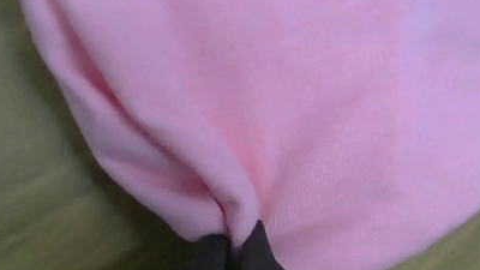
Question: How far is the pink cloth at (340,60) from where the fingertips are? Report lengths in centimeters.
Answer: 6.5cm

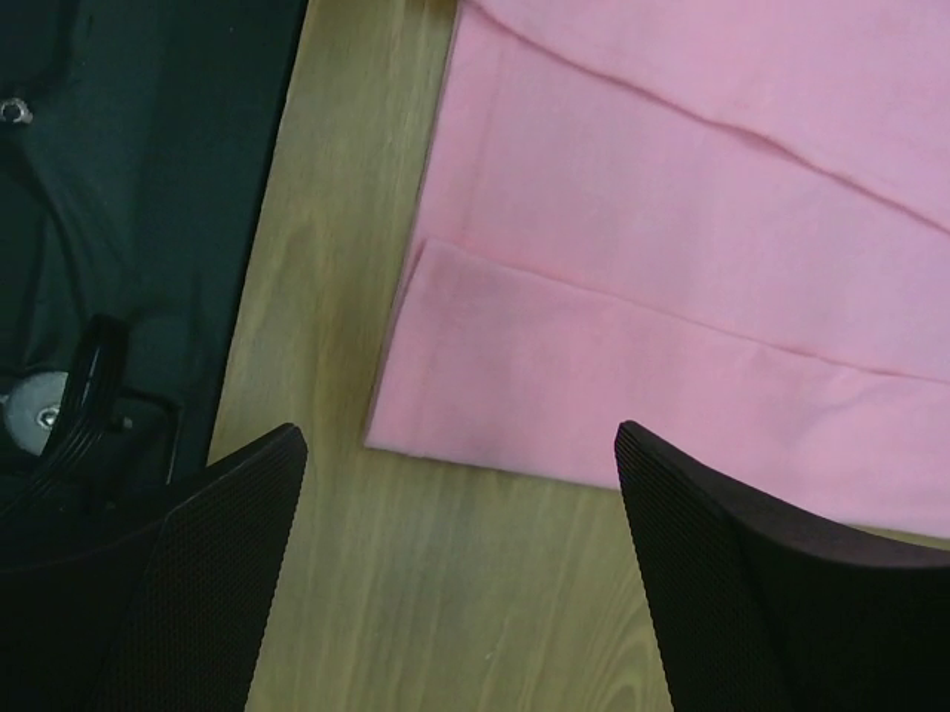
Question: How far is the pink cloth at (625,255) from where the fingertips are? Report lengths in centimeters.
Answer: 12.1cm

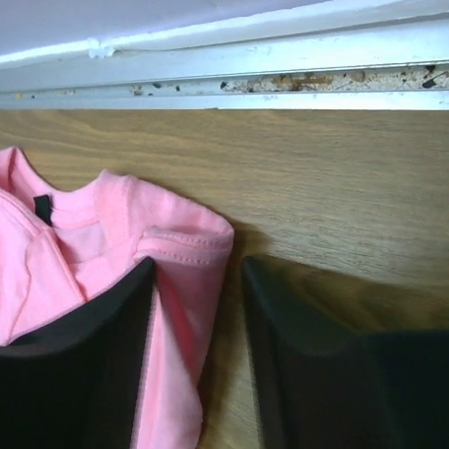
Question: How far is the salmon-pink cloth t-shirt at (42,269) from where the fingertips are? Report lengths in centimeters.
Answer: 13.4cm

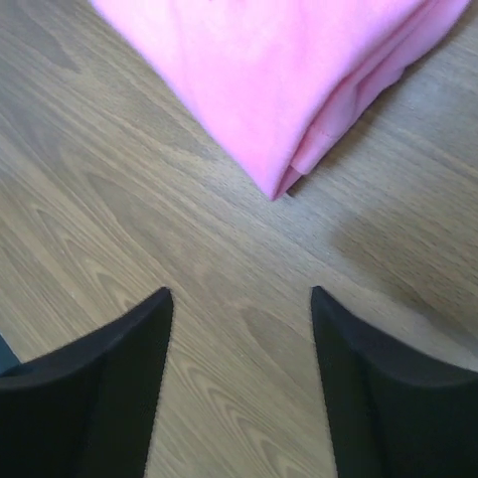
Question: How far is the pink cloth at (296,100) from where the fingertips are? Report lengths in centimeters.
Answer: 8.0cm

